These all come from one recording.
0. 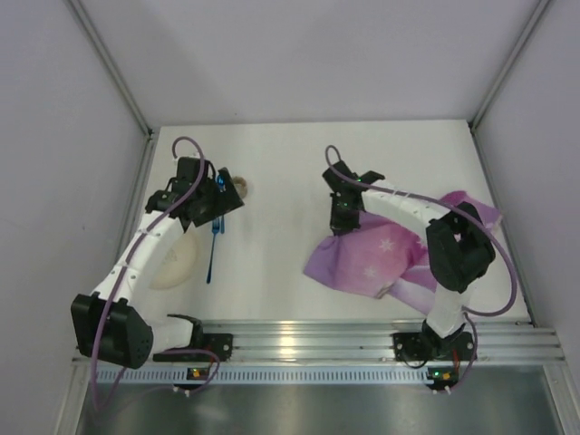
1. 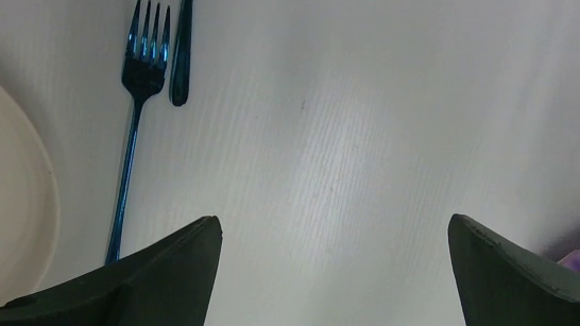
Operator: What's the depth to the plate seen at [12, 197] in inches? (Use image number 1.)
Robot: 9.6
